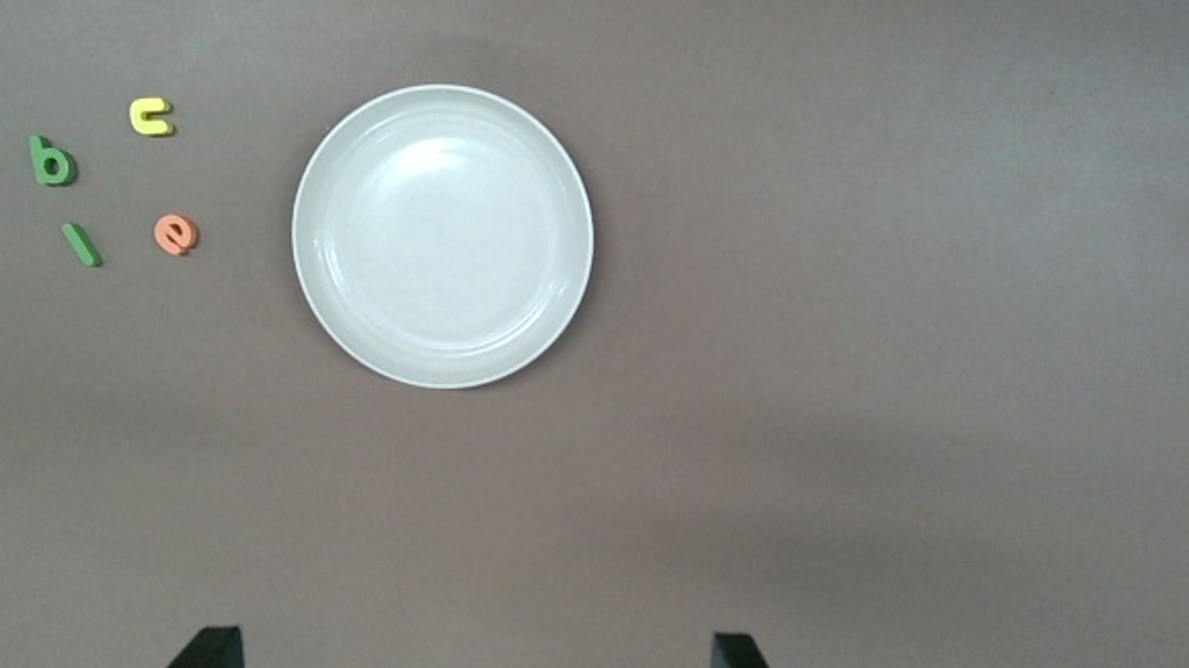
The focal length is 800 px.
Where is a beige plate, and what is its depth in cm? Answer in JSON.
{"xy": [440, 235], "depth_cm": 54.3}
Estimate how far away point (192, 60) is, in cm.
52.8
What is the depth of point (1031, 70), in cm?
51.5
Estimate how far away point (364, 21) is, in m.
0.52
